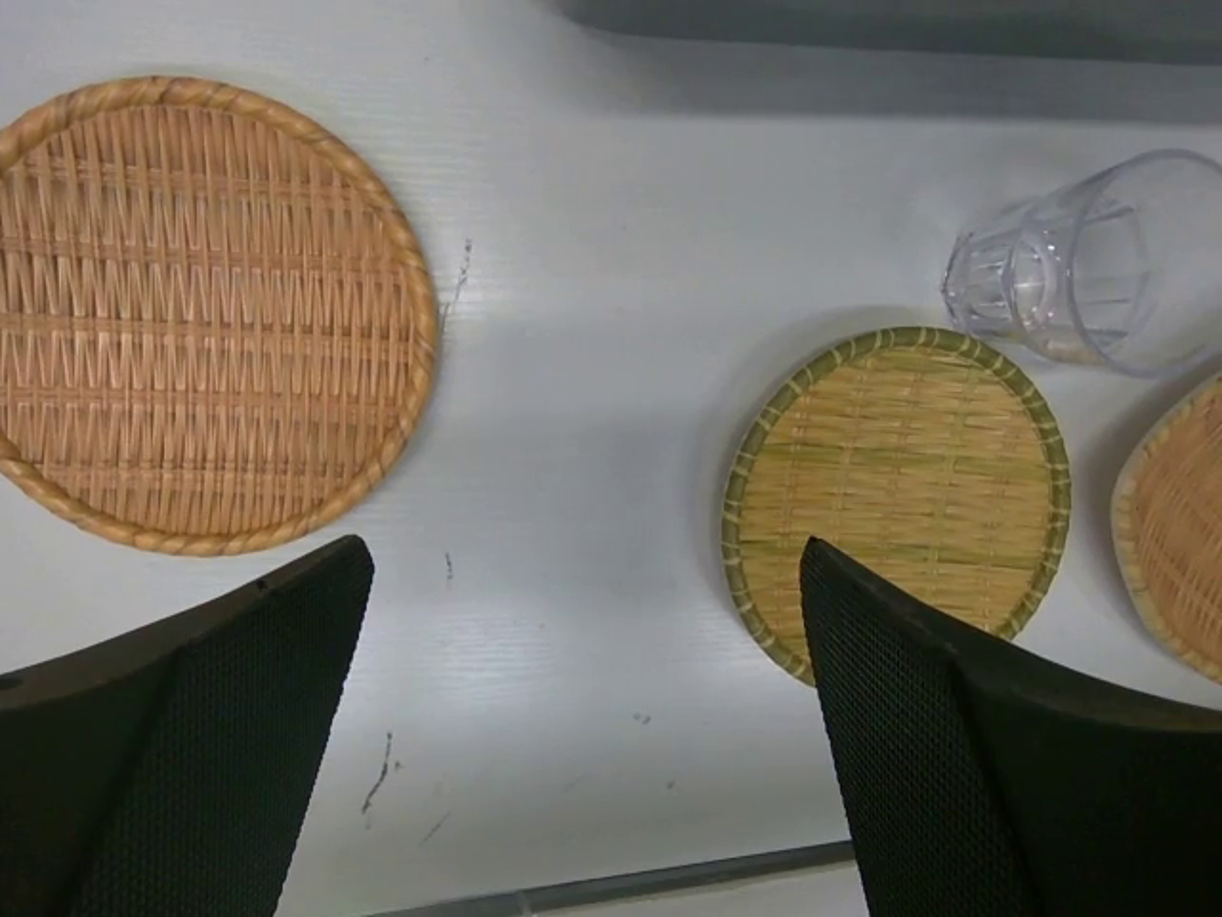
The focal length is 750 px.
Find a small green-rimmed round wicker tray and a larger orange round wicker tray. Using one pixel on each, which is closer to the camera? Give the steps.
Small green-rimmed round wicker tray: at (909, 447), depth ≈ 35.3 cm
Larger orange round wicker tray: at (218, 306), depth ≈ 29.1 cm
Depths: 29.1 < 35.3
Answer: larger orange round wicker tray
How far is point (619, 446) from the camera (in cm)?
33.9
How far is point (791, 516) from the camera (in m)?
0.347
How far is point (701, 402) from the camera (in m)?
0.343
